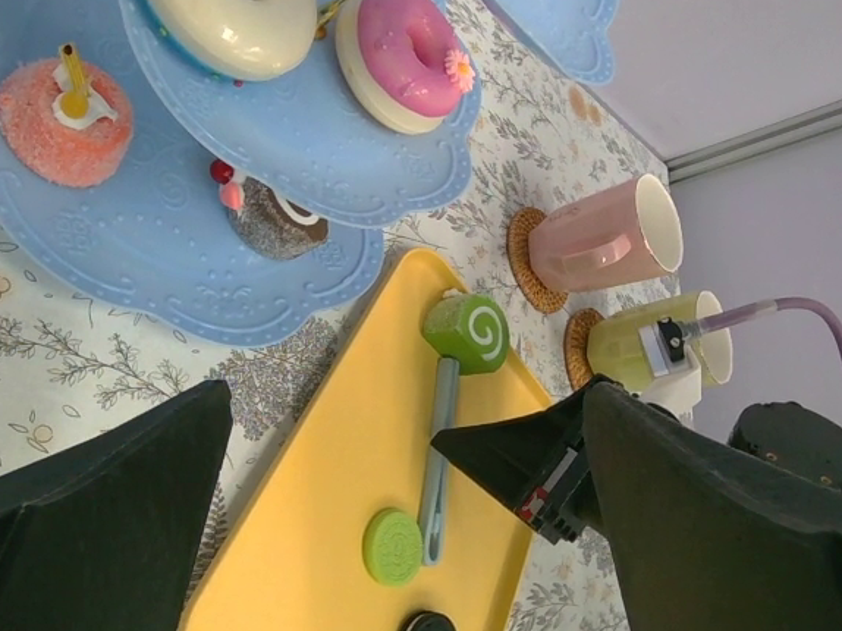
[request] If the white doughnut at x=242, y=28 stays put and the pink mug is nudged sideways toward it, is the pink mug nudged right or left?
[reply] left
[request] From the camera's view, is the claim 'the pink pastry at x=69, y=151 is not right of the pink mug' mistaken?
[reply] no
[request] Does moving the pink pastry a short way to the left in the image take it farther from the white doughnut?
[reply] yes
[request] Rebuilding this photo as paper cutout layers, should the pink pastry be placed in front of the pink mug?
[reply] yes
[request] If the gripper traveled in a straight line from the camera to each object, which trip would be longer, the pink mug or the white doughnut?
[reply] the pink mug
[request] Measured horizontally, which side edge of the photo is a shorter distance from the yellow tray at x=291, y=603: right or left?
[reply] left
